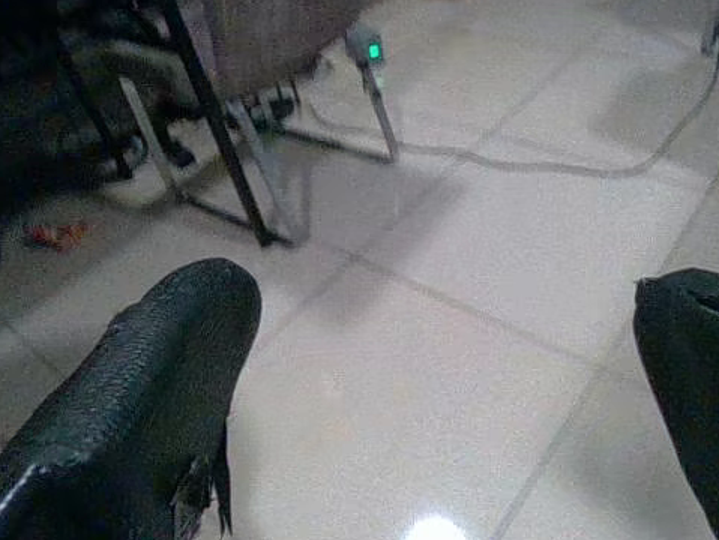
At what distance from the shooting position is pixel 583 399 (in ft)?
3.12

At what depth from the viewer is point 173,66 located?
110.6cm

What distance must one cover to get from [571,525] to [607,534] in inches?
1.87

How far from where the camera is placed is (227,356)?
8.7cm

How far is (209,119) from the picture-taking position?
3.745 ft

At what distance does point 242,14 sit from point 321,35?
206mm

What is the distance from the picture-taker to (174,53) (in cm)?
107.0

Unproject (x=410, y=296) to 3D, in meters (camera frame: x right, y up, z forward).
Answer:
(0.099, -0.050, 1.173)

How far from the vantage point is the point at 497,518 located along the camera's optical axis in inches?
33.88

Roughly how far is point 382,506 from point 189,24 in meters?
0.84

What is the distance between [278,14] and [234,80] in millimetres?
137

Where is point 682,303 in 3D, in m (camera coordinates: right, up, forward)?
(0.046, -0.005, 0.085)

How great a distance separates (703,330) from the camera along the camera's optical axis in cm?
7.9

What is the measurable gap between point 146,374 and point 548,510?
89.7cm

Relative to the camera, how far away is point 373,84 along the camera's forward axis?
4.555 ft

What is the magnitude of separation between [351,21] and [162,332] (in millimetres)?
1260

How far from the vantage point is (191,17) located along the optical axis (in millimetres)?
1043

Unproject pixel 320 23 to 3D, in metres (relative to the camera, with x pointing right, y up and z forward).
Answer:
(-0.073, 0.467, 1.149)

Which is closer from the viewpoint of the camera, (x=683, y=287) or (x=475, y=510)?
(x=683, y=287)
